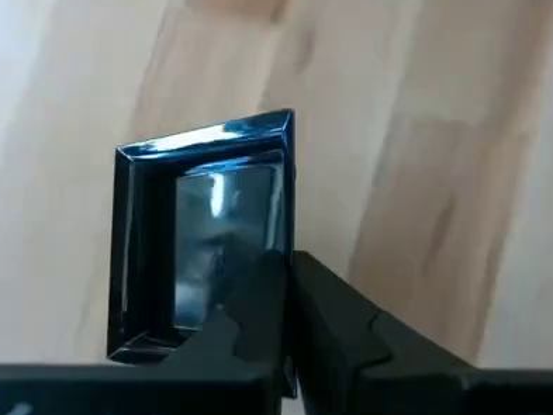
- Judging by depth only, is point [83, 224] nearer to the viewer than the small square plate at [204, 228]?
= no
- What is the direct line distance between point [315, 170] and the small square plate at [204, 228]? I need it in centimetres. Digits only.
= 4.6
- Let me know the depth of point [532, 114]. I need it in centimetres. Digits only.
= 14.5
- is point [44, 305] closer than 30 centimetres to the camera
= yes
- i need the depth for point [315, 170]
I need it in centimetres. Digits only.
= 14.9
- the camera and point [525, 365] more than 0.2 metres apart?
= no
